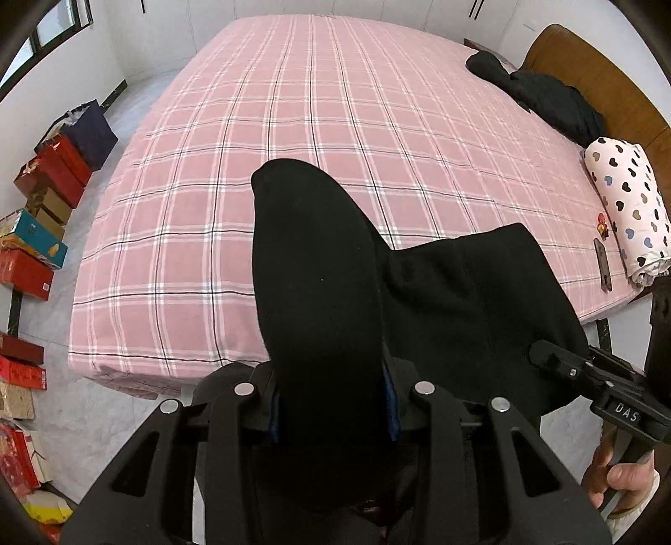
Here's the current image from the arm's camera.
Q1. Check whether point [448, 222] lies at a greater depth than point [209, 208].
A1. Yes

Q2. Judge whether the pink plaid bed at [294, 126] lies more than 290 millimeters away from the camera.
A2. Yes

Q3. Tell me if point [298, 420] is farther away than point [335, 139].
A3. No

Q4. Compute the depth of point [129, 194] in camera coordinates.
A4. 340 millimeters

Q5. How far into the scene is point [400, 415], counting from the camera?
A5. 70 millimeters

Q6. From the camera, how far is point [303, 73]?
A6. 535 millimeters

